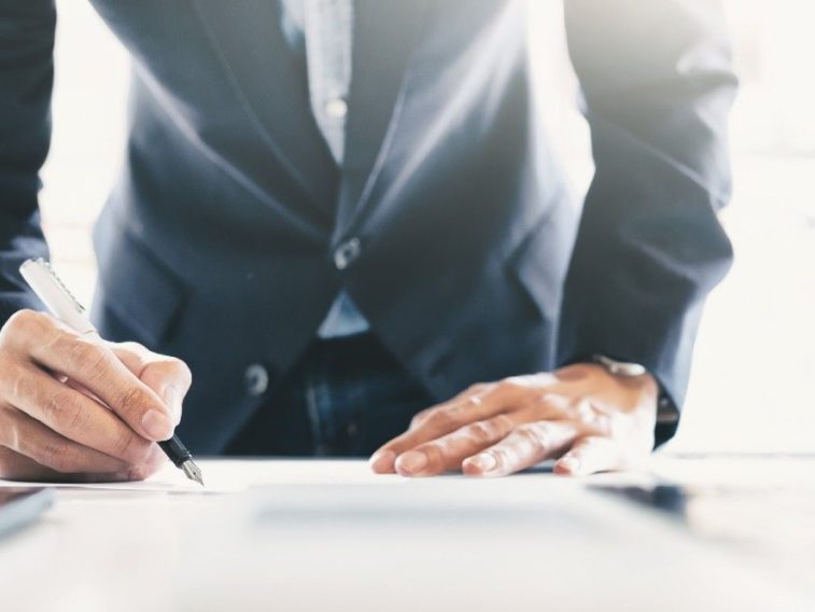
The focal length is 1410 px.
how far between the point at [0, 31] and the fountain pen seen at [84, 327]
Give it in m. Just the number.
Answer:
0.232
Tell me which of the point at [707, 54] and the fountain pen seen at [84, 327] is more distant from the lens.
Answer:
point at [707, 54]
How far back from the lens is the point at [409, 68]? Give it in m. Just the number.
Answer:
0.764
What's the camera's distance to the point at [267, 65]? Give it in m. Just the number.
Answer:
0.766
